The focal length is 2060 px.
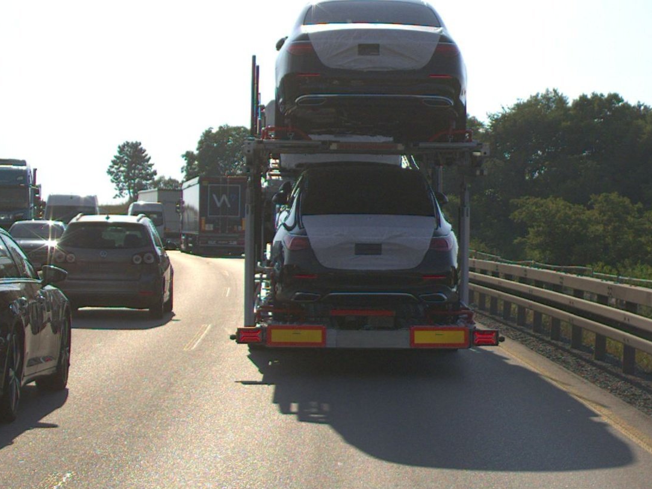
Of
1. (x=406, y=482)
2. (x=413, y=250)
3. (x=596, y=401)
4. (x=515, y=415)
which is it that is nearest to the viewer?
(x=406, y=482)

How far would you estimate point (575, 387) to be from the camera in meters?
19.0

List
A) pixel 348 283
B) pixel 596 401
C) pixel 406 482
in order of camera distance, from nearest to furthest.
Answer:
pixel 406 482, pixel 596 401, pixel 348 283

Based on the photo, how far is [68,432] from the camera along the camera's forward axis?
14.7m

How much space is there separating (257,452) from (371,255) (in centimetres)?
614

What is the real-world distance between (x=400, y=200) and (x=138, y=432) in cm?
558

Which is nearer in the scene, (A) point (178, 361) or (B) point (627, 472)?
(B) point (627, 472)

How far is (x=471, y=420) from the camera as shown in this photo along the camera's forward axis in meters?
15.9

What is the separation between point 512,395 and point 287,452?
4.92 meters

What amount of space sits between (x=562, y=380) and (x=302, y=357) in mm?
2528

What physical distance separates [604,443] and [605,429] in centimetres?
96

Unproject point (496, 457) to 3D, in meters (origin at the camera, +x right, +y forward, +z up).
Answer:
(1.11, 13.35, -1.37)

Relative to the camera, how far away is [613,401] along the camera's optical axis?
17.6 meters

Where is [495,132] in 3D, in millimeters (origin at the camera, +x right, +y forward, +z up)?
(1622, 19673, 1058)

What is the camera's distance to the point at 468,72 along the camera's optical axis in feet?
63.1

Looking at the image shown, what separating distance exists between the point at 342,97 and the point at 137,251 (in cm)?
1158

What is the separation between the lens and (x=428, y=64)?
19242mm

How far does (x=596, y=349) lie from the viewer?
81.6 ft

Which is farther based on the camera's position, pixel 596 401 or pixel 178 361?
pixel 178 361

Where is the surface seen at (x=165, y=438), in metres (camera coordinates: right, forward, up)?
(-1.09, 14.14, -1.32)

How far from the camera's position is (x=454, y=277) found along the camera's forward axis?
19275 millimetres

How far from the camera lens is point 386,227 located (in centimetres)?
1931

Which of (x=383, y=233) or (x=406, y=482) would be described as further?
(x=383, y=233)
